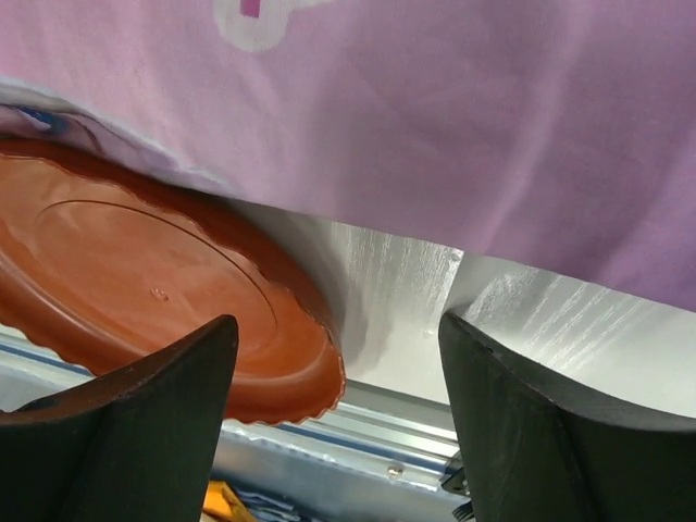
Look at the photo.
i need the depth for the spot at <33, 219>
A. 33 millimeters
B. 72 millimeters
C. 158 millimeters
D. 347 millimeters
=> C.
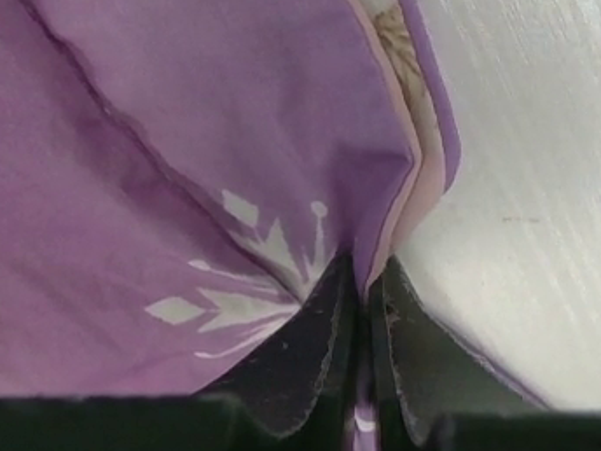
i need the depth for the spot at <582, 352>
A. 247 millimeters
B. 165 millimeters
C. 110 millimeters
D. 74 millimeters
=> B.
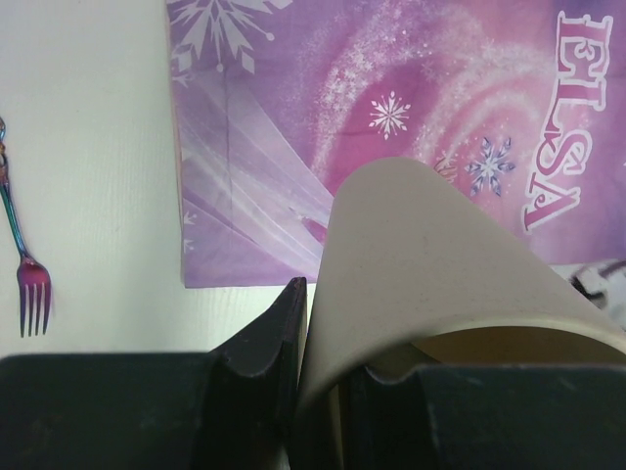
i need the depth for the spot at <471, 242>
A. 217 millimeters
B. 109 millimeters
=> B.
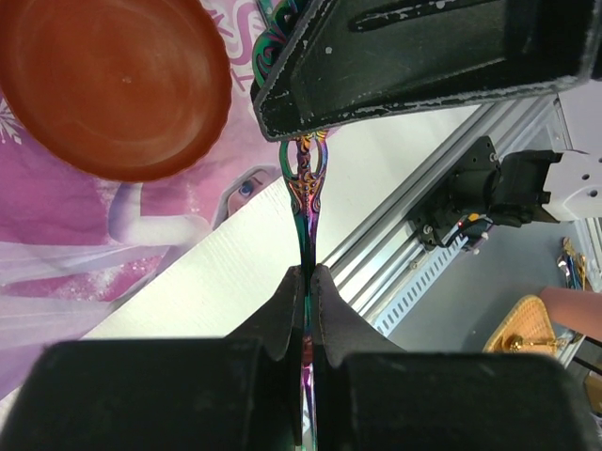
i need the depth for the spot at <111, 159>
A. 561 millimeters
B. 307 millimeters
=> B.
